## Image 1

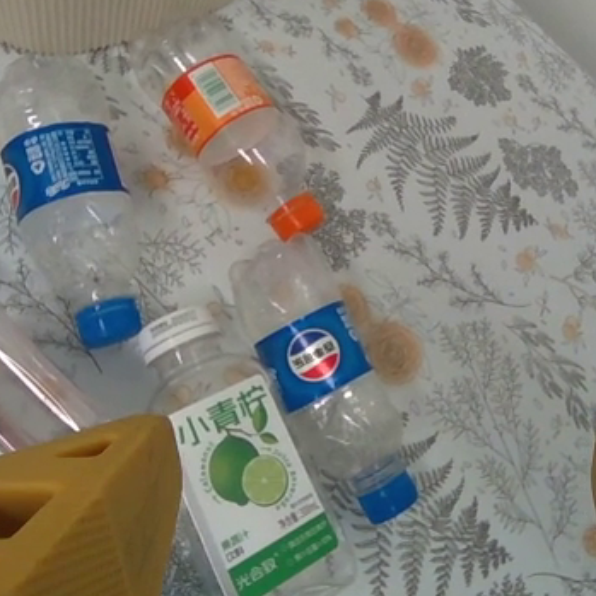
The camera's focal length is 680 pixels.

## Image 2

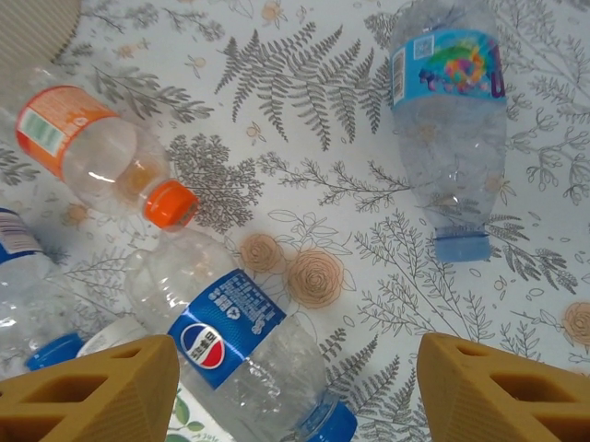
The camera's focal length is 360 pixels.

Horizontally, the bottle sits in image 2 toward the right.
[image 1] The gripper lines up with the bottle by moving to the left.
